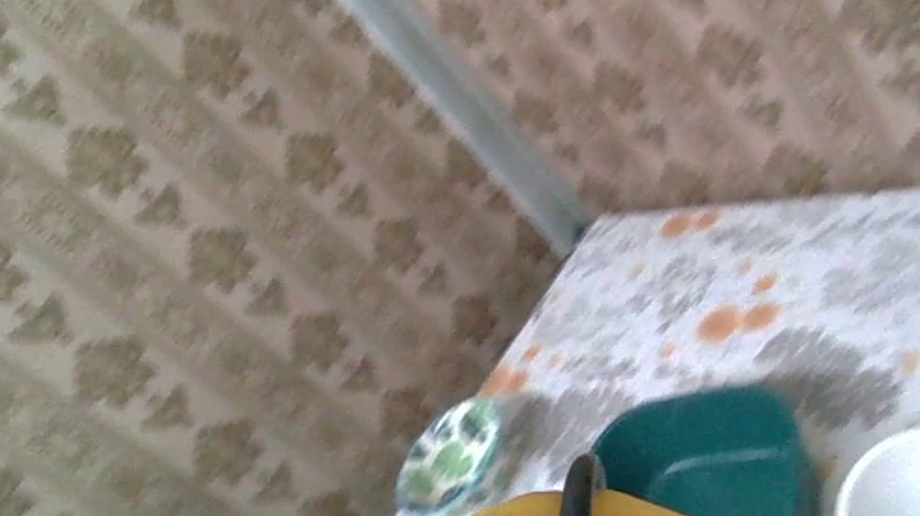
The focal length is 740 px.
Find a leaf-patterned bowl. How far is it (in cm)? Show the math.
Position in the image: (451, 456)
Edges: (400, 507), (498, 408)
Apparent size = √((498 − 400)² + (507 − 408)²) = 139 px
True size ≈ 12.5 cm
Distance from the camera = focal length × true size / apparent size = 740 × 12.5 / 139 = 66.5 cm
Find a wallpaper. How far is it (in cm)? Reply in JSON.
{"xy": [235, 261], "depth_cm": 73.8}
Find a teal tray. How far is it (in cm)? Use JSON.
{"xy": [714, 456], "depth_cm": 54.2}
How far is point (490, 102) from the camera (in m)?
0.891
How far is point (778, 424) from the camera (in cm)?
49.1
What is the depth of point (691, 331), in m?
0.669
